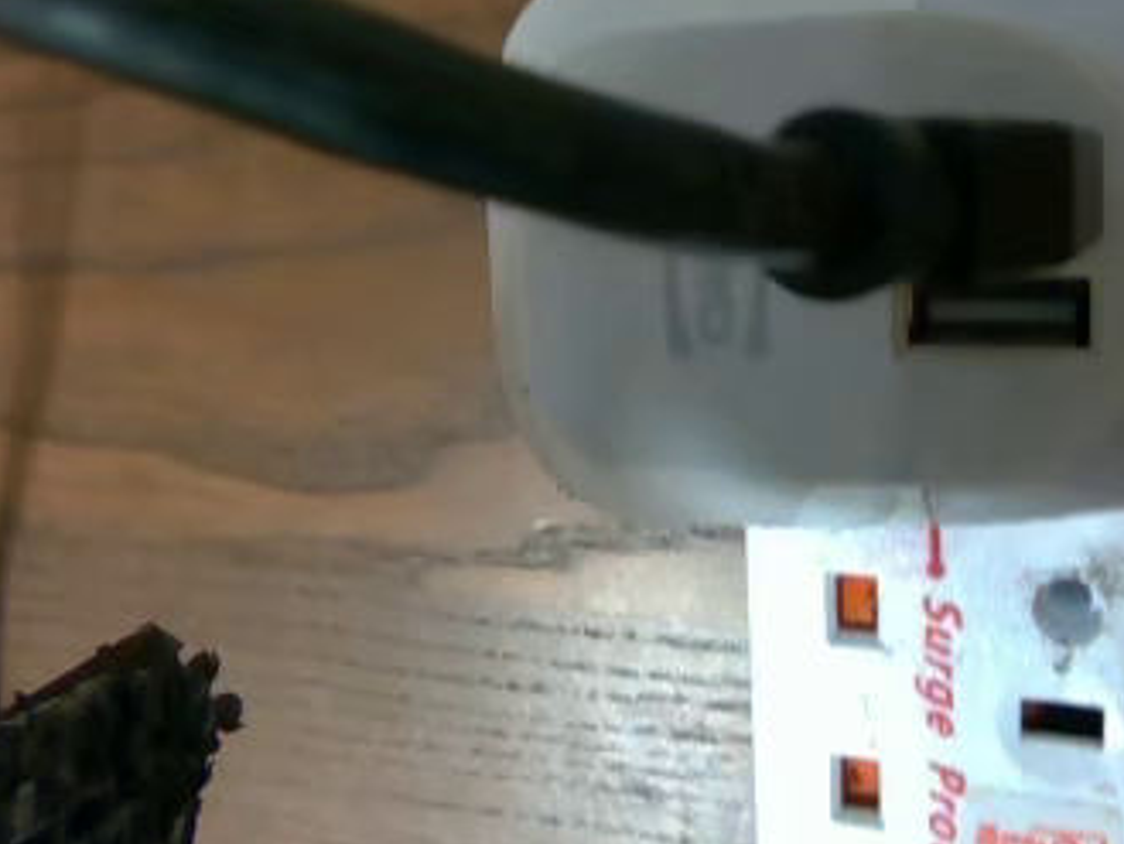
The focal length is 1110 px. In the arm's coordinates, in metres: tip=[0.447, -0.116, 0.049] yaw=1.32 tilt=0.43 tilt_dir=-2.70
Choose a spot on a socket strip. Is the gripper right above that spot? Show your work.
Socket strip: pixel (1036, 753)
Spot straight below the gripper: (793, 570)
Error right in the picture ~ 0.027 m
Error up in the picture ~ -0.018 m
Picture right, in the arm's axes = (cos(yaw), sin(yaw)) = (cos(1.32), sin(1.32)) = (0.248, 0.969)
Picture up, in the arm's axes = (-sin(yaw), cos(yaw)) = (-0.969, 0.248)
Move = error right * picture right + error up * picture up = 0.027 * (0.248, 0.969) + (-0.018) * (-0.969, 0.248) = (0.024, 0.022) m
Target = tip + move = (0.447, -0.116) + (0.024, 0.022) = (0.471, -0.094) m
Distance to move = sqrt(0.024**2 + 0.022**2) = 0.033 m
Lined up (within 0.02 m)? 0.033 >= 0.02, so no
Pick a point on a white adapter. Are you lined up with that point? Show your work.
White adapter: pixel (725, 401)
Spot straight below the gripper: (793, 570)
Error right in the picture ~ 0.002 m
Error up in the picture ~ 0.026 m
Picture right, in the arm's axes = (cos(yaw), sin(yaw)) = (cos(1.32), sin(1.32)) = (0.248, 0.969)
Picture up, in the arm's axes = (-sin(yaw), cos(yaw)) = (-0.969, 0.248)
Move = error right * picture right + error up * picture up = 0.002 * (0.248, 0.969) + 0.026 * (-0.969, 0.248) = (-0.025, 0.008) m
Target = tip + move = (0.447, -0.116) + (-0.025, 0.008) = (0.422, -0.108) m
Distance to move = sqrt((-0.025)**2 + 0.008**2) = 0.026 m
Lined up (within 0.02 m)? 0.026 >= 0.02, so no
